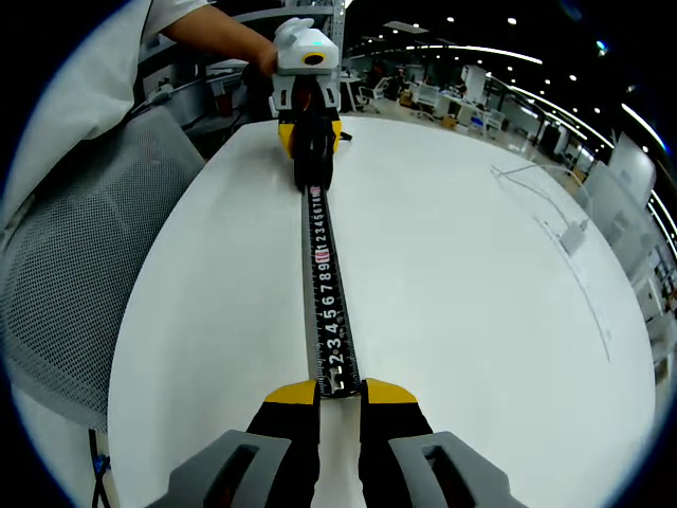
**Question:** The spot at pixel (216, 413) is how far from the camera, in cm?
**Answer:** 10 centimeters

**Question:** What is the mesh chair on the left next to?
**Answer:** the white table

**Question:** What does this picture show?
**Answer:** A wide-angle view of a gripper at one end of a black numbered measuring tape on a white table in an office, with a person holding a similar-looking device at the other end.

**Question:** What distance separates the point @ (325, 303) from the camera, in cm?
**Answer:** 15 centimeters

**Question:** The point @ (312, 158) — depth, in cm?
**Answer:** 22 centimeters

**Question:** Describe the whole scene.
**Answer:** A gripper with yellow-tipped jaws holds the end of a black strip with white numbers, stretched across a white table. At the far end, a person's hand holds another white, black and yellow device by the strip. A grey mesh chair is on the left, and an office with desks, chairs and ceiling lights is in the background.

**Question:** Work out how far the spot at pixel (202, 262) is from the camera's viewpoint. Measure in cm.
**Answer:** 17 centimeters

